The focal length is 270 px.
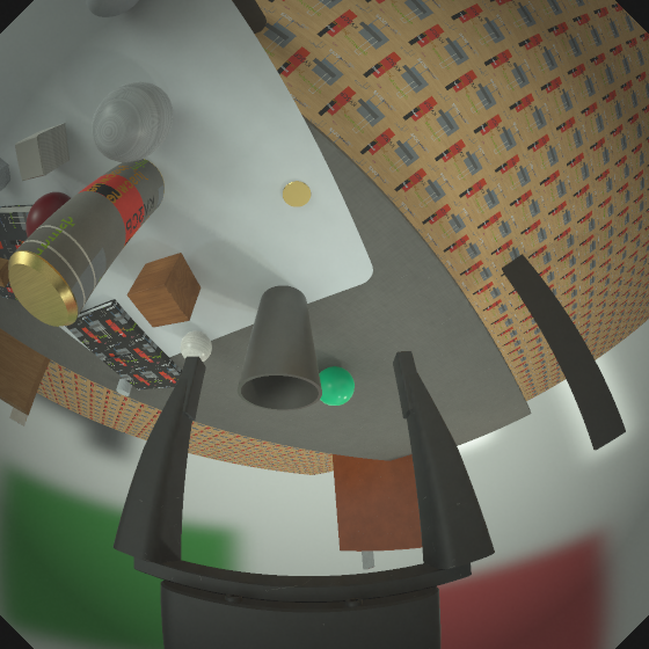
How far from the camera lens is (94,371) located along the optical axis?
38.3 centimetres

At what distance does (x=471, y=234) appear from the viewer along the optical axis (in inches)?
42.54

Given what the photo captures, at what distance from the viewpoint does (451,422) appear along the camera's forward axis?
2.236 ft

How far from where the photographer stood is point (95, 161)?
0.139m

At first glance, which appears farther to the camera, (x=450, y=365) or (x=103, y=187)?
(x=450, y=365)

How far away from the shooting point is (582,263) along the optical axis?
3.904 feet

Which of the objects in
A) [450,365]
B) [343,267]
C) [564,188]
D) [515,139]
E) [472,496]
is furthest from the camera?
[564,188]

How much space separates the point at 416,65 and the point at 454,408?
1.043 meters

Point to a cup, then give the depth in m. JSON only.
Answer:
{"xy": [281, 355], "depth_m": 0.203}

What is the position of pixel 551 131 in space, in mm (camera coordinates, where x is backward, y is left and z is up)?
(-640, -954, 812)

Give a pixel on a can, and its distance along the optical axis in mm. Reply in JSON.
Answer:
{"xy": [82, 241], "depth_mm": 93}

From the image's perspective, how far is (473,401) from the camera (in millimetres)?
573

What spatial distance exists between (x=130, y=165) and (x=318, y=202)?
15.1 cm

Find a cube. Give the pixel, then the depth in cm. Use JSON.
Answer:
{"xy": [166, 291], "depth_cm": 20.0}

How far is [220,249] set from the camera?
0.748 feet

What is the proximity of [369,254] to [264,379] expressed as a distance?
0.154 m

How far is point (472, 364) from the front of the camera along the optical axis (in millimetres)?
426

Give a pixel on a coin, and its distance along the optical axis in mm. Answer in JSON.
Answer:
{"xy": [297, 194], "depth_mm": 193}

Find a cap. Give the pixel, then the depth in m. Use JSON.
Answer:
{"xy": [124, 387], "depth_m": 0.396}

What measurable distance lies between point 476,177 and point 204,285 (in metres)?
1.106

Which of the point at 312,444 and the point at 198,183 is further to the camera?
the point at 312,444

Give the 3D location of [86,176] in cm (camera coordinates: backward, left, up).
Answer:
(-14.6, 20.8, 12.9)

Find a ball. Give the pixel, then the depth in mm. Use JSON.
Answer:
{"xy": [196, 345], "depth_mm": 286}
